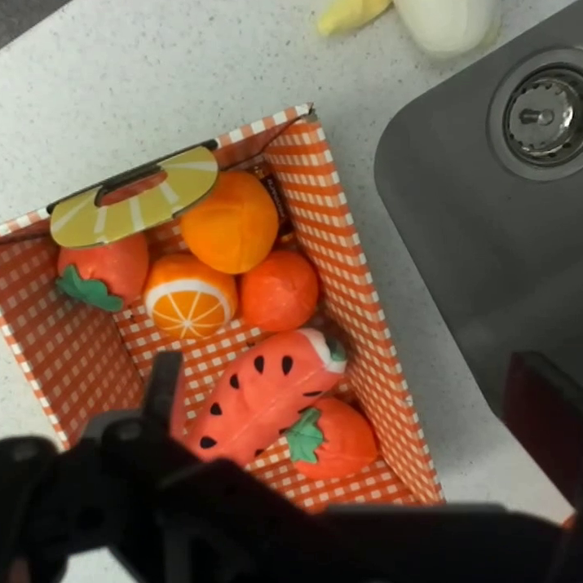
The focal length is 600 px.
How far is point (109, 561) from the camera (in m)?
0.47
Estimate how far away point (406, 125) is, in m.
0.37
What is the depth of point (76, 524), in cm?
11.3
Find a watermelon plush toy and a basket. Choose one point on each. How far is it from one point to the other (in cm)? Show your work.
Watermelon plush toy: pixel (273, 382), depth ≈ 35.6 cm
Basket: pixel (84, 349), depth ≈ 34.9 cm
Difference across the image ≈ 11.3 cm
Depth difference = 35.6 - 34.9 = 0.7 cm
Distance = √(difference across the image² + depth difference²) = √(11.3² + 0.7²) = 11.3 cm
